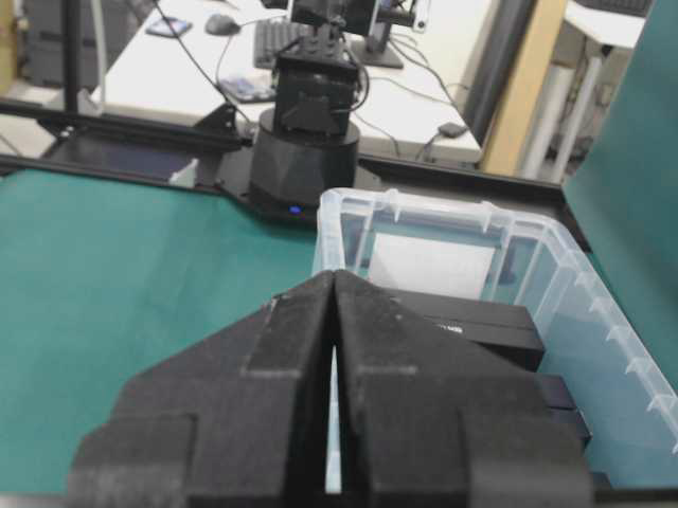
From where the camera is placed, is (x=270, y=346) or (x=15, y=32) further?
(x=15, y=32)

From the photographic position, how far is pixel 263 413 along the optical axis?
0.084 metres

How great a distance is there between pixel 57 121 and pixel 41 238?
0.283 m

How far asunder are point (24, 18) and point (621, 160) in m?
2.557

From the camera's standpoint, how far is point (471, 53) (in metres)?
2.082

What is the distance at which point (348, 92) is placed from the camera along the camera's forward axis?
69.1cm

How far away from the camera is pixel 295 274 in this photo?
0.640 metres

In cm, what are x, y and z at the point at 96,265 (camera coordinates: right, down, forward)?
(-20.9, 0.0, 60.7)

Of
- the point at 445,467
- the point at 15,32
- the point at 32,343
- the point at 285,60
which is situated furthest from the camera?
the point at 15,32

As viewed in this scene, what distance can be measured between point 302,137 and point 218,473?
65.4 cm

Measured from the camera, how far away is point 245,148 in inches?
33.30

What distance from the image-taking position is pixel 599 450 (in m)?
0.424

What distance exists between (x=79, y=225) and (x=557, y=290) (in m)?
0.439

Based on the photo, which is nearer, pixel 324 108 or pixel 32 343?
pixel 32 343

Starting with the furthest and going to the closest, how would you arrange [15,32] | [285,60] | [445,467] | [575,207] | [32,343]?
[15,32] > [575,207] > [285,60] > [32,343] > [445,467]

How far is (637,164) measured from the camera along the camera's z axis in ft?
2.207

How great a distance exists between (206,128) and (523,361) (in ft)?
1.748

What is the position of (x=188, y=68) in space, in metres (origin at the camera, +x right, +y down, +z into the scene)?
(-0.241, -0.326, 1.137)

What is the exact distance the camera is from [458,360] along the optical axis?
9.9 cm

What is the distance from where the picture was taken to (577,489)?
0.244 ft

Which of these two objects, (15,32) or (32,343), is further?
(15,32)

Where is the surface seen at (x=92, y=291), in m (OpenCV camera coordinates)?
(-0.201, 0.022, 0.573)

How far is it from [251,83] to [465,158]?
35.8 cm
